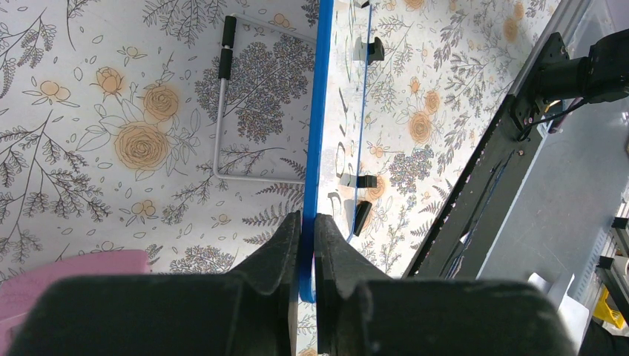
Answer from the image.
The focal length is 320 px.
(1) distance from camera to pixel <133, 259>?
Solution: I'd estimate 265 mm.
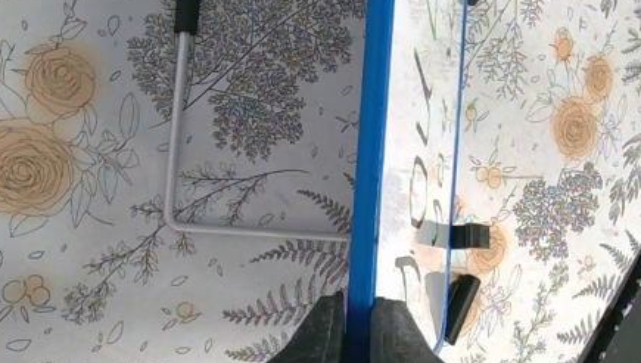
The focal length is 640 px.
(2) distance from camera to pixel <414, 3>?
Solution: I'd estimate 169 mm.
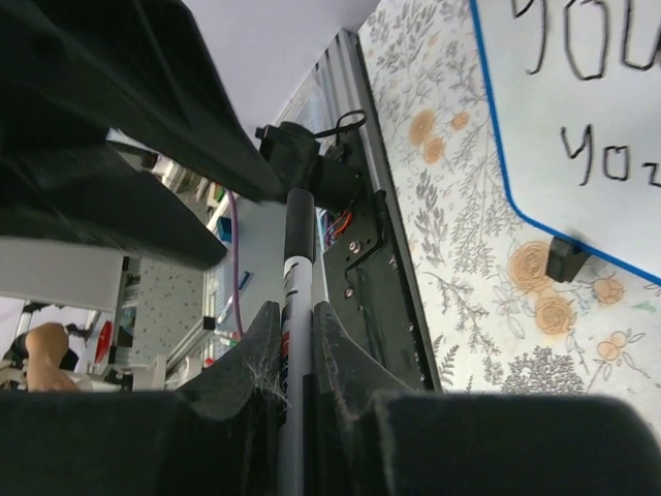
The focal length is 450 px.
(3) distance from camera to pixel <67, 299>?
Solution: I'd estimate 2101 mm.
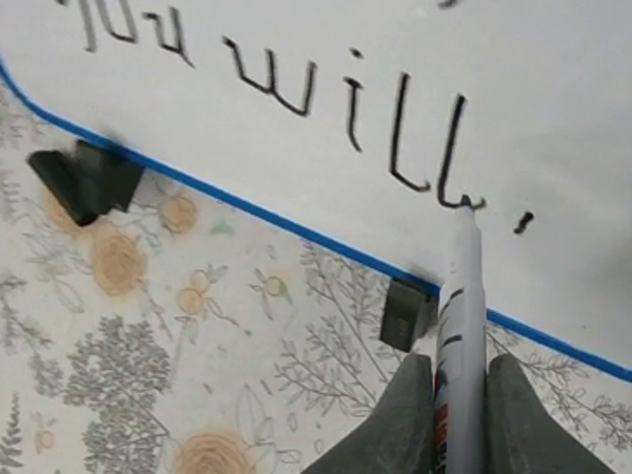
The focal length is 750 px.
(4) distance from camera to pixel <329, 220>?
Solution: I'd estimate 274 mm.
